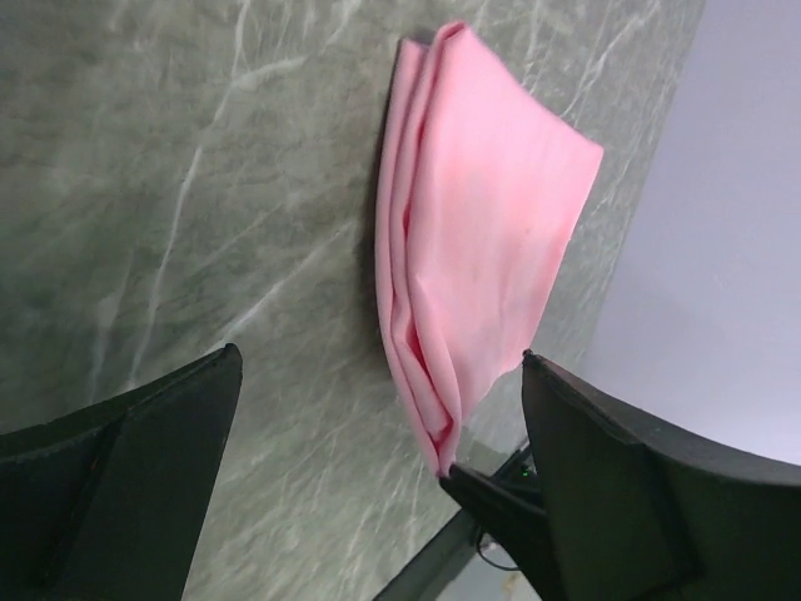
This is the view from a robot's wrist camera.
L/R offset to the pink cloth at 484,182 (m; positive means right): 0.05
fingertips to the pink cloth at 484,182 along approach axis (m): 0.13
